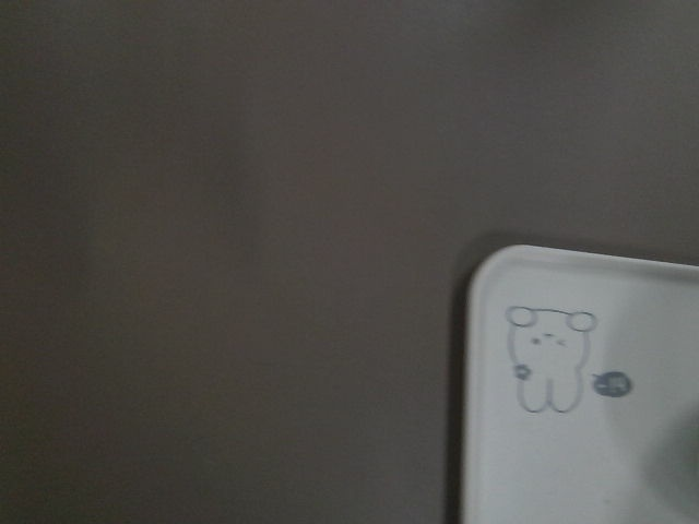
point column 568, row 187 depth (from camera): 0.32 m
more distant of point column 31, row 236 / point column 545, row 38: point column 545, row 38
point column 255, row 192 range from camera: 0.28 m
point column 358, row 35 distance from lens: 0.29 m
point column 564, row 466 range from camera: 0.31 m
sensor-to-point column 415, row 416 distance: 0.30 m
